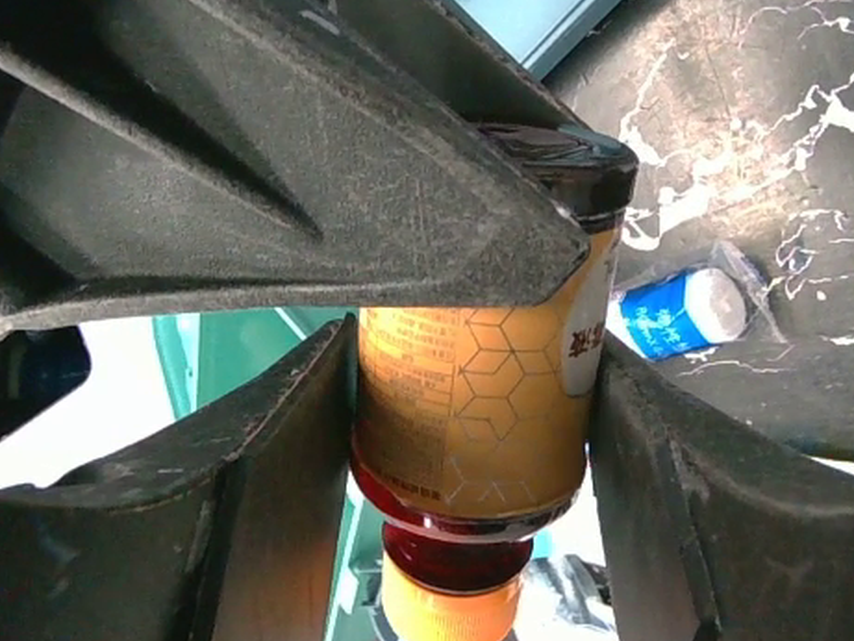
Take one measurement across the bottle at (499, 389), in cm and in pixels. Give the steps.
Physical span ≈ 3.8 cm
Edges: (361, 366), (589, 405)
Span in the image = √((589 − 361)² + (405 − 366)²) = 231 px
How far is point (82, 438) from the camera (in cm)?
63.6
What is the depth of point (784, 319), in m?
0.28
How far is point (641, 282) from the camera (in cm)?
32.6
